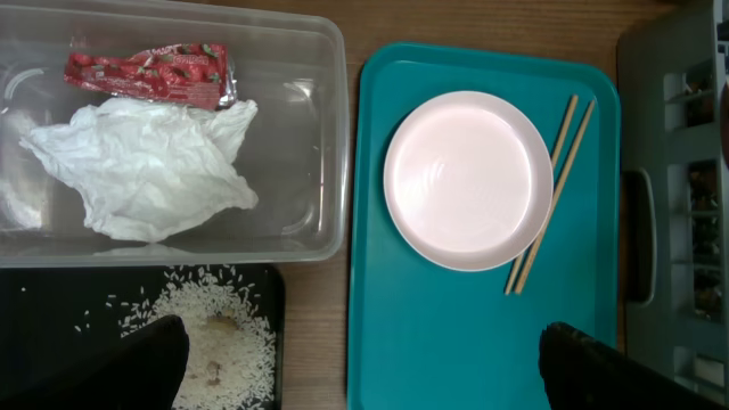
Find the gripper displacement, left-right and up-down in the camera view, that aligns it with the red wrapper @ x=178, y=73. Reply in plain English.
Correction is 0.163 m to the left and 0.035 m up.
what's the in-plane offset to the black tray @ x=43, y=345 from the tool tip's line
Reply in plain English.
Translate 0.292 m to the left and 0.188 m down.
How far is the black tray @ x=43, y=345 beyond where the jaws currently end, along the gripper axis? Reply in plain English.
That'd be 0.172 m.
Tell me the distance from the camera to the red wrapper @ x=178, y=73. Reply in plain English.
Approximately 0.320 m.
